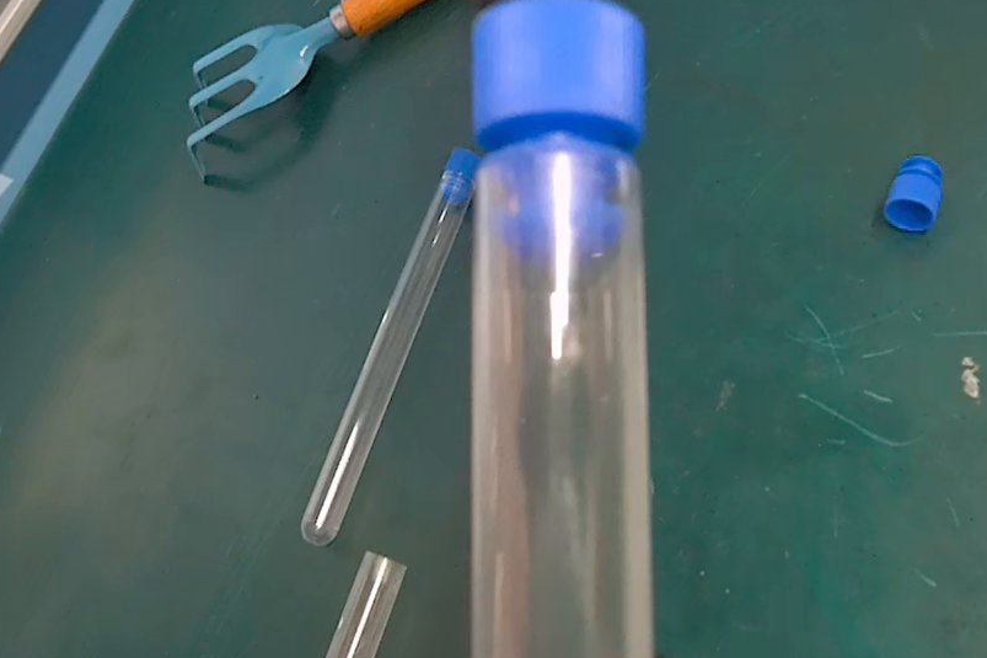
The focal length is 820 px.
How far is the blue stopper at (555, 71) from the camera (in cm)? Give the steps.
Real span ≈ 1.5 cm
Edges: (473, 71), (643, 71)
Span in the image = 643 − 473 = 170 px
Distance = focal length × real span / span in the image = 820 × 1.5 / 170 = 7.2 cm
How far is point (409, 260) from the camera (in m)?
0.35
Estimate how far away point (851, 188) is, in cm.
27.9
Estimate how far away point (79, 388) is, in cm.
40.1
